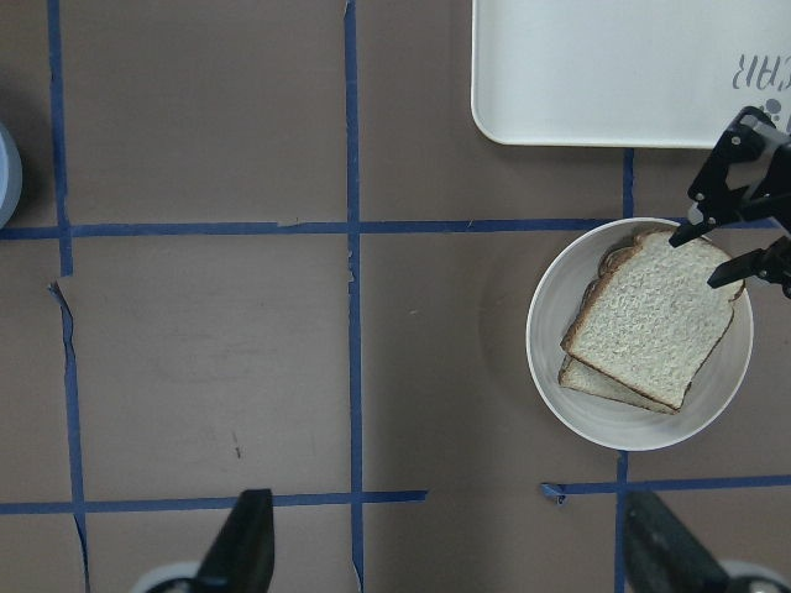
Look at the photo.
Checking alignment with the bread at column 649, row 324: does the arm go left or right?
Right, as far as I can tell.
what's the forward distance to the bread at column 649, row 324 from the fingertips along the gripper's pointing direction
31.1 centimeters forward.
